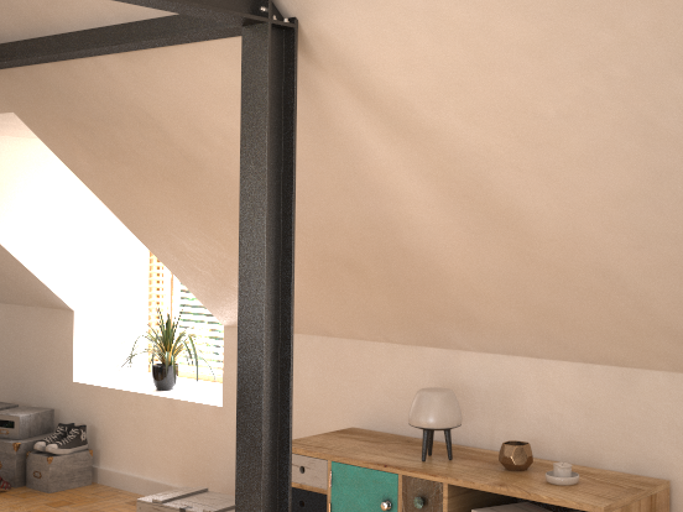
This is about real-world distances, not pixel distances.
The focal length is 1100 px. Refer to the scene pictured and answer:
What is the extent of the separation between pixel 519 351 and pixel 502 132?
1540 mm

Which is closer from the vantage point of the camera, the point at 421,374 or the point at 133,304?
the point at 421,374

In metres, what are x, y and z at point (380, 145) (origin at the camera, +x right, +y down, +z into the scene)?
(0.15, -0.42, 4.14)

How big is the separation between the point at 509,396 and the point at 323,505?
38.7 inches

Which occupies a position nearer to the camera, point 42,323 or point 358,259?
point 358,259

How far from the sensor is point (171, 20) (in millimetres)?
4076

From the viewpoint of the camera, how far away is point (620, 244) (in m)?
3.94

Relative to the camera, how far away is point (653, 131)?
3.37m

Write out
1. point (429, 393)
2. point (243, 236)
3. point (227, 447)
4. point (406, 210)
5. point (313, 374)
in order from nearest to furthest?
point (243, 236) < point (406, 210) < point (429, 393) < point (313, 374) < point (227, 447)

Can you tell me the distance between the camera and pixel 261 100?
367 centimetres

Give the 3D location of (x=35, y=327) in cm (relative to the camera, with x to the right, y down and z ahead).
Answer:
(-208, 48, 766)

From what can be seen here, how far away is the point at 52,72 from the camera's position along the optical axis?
485 cm

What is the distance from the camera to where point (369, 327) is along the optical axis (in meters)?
5.49

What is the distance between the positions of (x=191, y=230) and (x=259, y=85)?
1951mm

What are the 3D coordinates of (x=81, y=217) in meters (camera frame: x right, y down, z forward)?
(-1.71, -0.26, 7.37)

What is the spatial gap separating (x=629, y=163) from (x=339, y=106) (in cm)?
111

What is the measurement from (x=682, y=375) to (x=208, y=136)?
2.22m

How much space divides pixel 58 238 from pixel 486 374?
334 cm

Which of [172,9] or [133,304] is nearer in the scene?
[172,9]

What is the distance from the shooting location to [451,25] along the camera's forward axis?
341cm

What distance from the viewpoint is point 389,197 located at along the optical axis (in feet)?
14.5

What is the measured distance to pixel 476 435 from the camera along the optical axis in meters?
5.19

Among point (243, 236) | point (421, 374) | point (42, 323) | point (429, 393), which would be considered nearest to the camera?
point (243, 236)
